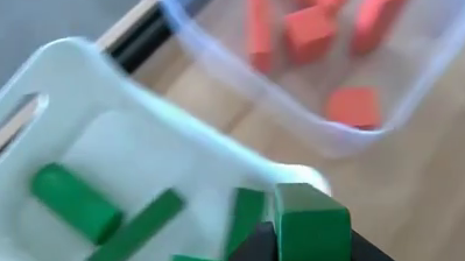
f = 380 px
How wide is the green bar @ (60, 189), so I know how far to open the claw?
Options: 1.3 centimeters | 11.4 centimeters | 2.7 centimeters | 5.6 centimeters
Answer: 2.7 centimeters
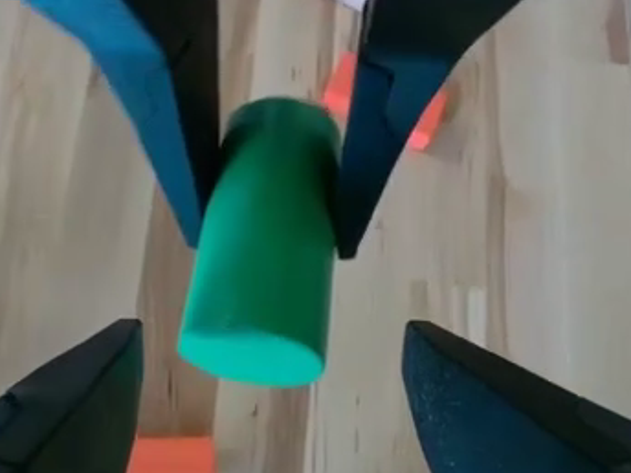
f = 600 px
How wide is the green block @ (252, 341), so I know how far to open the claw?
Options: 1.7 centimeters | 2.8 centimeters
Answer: 2.8 centimeters
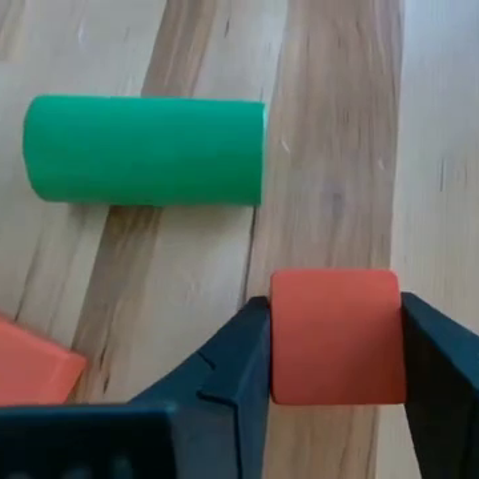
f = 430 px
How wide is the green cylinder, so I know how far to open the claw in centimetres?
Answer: 2.9 centimeters
